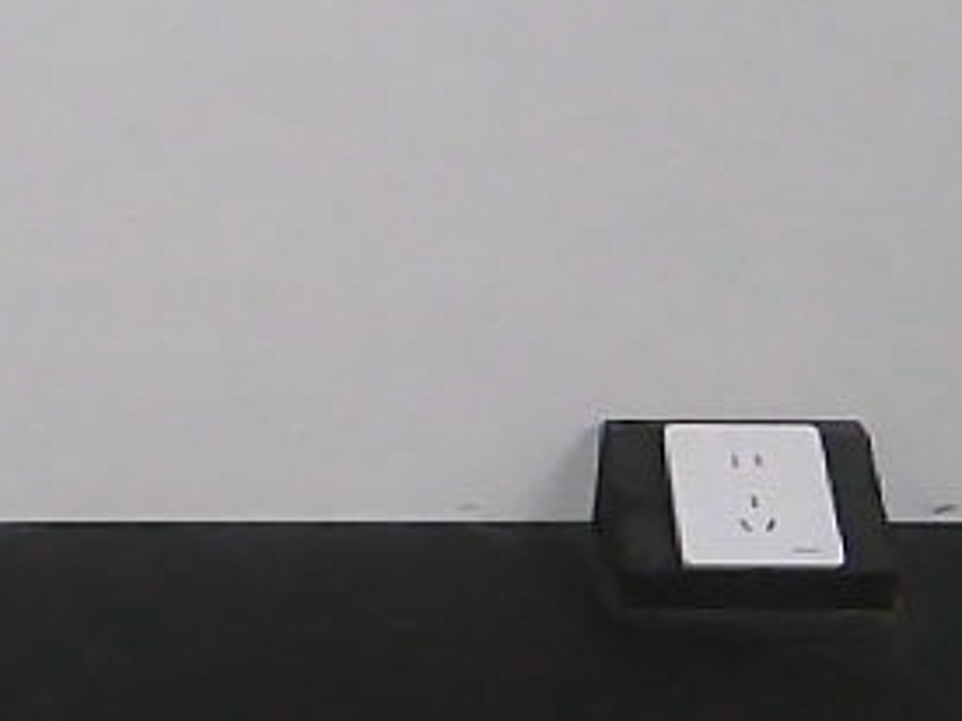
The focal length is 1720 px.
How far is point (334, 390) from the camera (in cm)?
97.3
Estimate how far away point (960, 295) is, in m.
0.956
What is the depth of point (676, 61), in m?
0.891
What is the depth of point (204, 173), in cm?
92.1
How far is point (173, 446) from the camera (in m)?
0.993
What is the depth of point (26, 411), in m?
0.980
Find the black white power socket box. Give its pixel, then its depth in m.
(690, 516), 0.925 m
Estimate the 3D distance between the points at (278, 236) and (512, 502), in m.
0.212
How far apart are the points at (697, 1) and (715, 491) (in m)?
0.260
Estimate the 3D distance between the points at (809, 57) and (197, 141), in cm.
32.2
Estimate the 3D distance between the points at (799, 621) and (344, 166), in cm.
34.4
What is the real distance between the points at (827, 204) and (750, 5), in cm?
12.0
